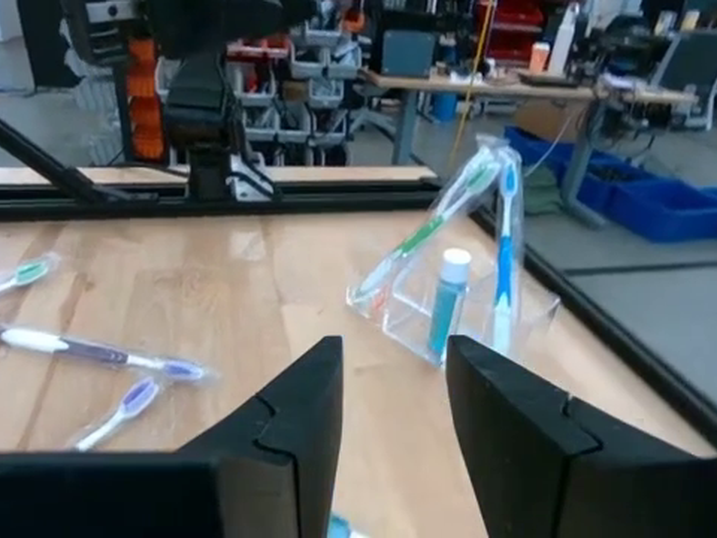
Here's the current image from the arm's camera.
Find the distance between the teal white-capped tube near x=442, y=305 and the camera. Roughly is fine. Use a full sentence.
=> The teal white-capped tube near x=442, y=305 has a depth from the camera of 16 inches.
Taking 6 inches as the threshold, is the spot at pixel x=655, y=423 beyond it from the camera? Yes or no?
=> yes
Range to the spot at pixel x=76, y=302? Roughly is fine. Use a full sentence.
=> The spot at pixel x=76, y=302 lies at roughly 17 inches from the camera.
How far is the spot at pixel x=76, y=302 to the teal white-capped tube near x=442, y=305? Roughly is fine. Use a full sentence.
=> The distance separating the spot at pixel x=76, y=302 and the teal white-capped tube near x=442, y=305 is roughly 13 inches.
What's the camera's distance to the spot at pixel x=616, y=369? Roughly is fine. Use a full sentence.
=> Relative to the camera, the spot at pixel x=616, y=369 sits at a depth of 17 inches.
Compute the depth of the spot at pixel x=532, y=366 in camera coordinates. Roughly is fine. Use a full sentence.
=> The spot at pixel x=532, y=366 appears at a camera distance of 17 inches.
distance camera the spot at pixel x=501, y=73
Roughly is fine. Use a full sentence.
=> The z-distance from the camera to the spot at pixel x=501, y=73 is 99 inches.
